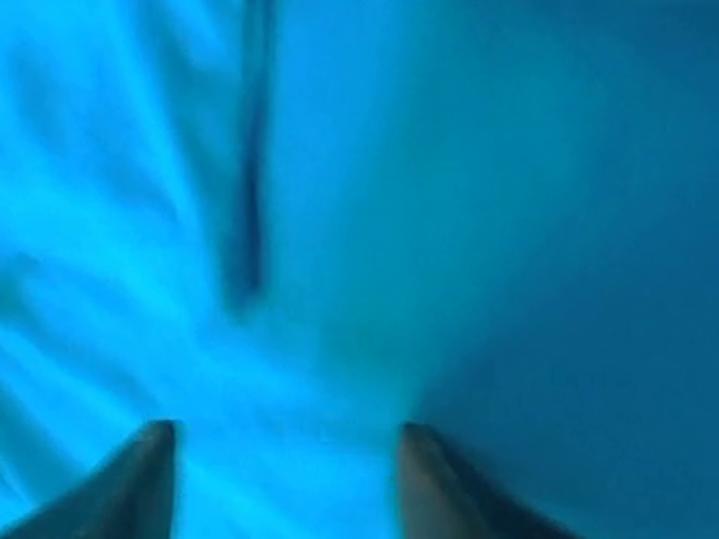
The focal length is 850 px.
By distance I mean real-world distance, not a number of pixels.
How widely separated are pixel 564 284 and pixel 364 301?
0.038 meters

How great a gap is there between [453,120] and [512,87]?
0.011 m

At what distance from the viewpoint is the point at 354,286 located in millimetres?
146

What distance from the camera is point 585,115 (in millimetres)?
111

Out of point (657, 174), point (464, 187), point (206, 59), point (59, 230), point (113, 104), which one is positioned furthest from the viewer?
point (59, 230)

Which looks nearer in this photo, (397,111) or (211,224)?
(397,111)

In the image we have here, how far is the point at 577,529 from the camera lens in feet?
0.421

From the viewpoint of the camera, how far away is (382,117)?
132 millimetres

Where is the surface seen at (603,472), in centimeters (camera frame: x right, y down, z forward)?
(3.4, 2.9, 12.1)

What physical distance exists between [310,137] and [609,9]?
52mm

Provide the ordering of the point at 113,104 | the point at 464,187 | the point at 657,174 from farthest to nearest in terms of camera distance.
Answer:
the point at 113,104
the point at 464,187
the point at 657,174

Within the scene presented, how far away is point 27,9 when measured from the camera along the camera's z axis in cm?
18.6

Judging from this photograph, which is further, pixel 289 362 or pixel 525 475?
pixel 289 362

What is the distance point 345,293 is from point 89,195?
7.2cm

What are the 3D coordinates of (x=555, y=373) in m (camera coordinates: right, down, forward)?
(0.028, 0.015, 0.123)

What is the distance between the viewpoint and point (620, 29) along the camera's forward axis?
106 mm

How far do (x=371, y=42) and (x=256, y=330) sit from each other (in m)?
0.061

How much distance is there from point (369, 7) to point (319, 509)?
0.096 meters

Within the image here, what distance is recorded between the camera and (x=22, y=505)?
0.868ft

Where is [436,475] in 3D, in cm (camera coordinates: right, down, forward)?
(1.0, 2.8, 11.5)

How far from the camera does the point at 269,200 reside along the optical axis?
0.497 feet

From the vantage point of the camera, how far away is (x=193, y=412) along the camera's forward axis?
0.613 ft

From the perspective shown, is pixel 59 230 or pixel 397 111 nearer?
pixel 397 111
